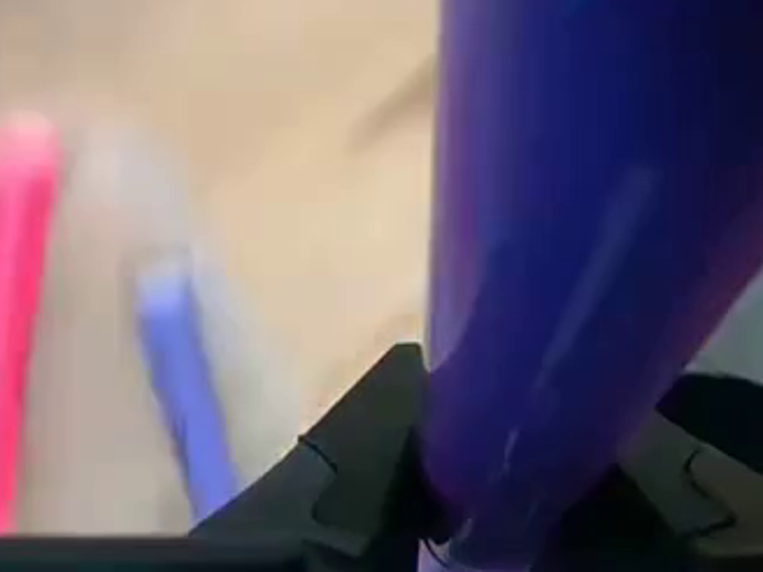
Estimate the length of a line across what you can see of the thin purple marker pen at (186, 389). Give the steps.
Actual size ~ 2.0 cm
Edges: (156, 396), (213, 383)
Apparent size = sqrt((213 - 156)**2 + (396 - 383)**2) = 58 px
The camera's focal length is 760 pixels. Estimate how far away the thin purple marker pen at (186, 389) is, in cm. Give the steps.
Distance from the camera = focal length * actual size / apparent size = 760 * 2.0 / 58 = 26.2 cm
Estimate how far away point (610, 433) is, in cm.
6.5
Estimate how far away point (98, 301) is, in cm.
24.0
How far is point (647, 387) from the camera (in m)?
0.060
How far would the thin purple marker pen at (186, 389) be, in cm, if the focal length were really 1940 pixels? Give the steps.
Distance from the camera = focal length * actual size / apparent size = 1940 * 2.0 / 58 = 66.9 cm
